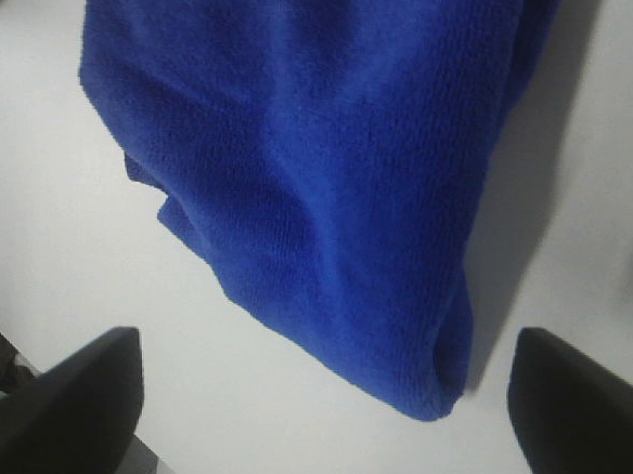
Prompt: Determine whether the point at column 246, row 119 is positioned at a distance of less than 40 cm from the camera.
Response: yes

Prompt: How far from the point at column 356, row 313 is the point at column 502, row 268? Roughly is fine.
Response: About 5 cm apart.

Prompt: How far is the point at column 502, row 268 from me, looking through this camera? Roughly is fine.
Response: The camera is 16 cm from the point at column 502, row 268.

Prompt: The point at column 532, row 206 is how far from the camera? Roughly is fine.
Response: It's 15 cm away.

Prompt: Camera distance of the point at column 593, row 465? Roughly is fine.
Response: It's about 9 cm away.

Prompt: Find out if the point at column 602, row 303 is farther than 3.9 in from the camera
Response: yes

